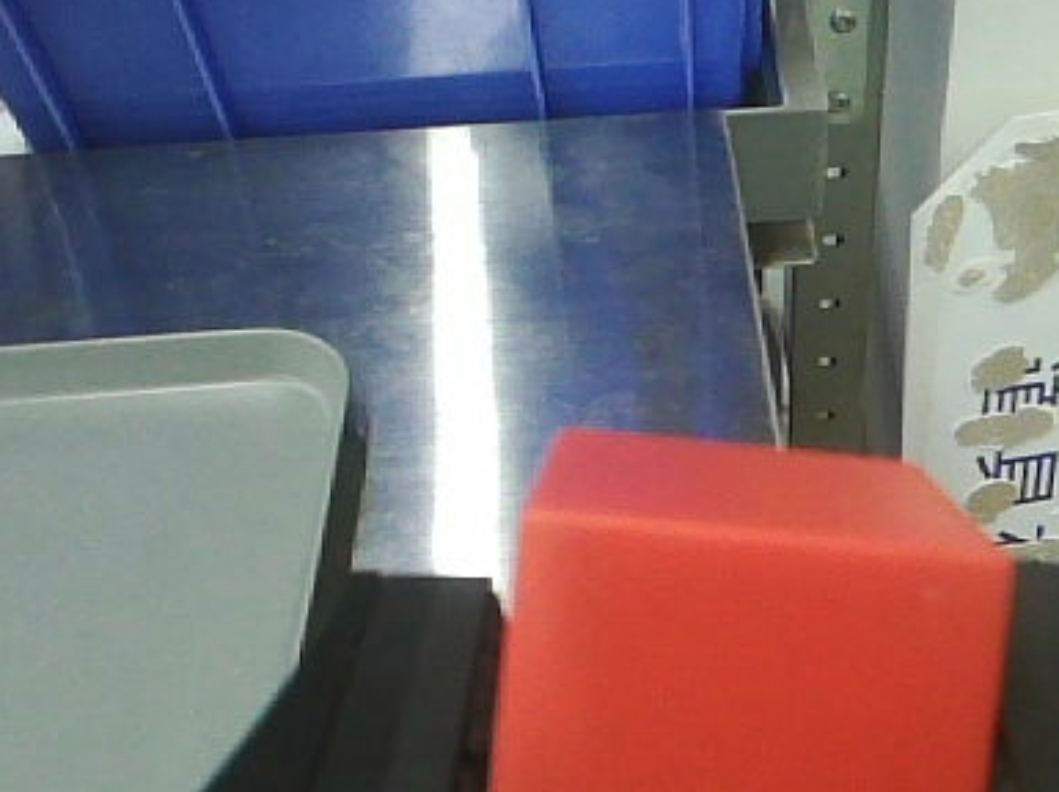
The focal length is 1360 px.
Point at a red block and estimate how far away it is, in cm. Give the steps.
Position in the image: (757, 636)
Edge pixels: (498, 706), (988, 754)
Span in pixels = √((988 - 498)² + (754 - 706)²) = 492 px
Real span ≈ 3.1 cm
Depth = focal length × real span / span in pixels = 1360 × 3.1 / 492 = 8.6 cm
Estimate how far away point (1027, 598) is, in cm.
10.3
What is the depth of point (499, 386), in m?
0.456
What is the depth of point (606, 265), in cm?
50.5
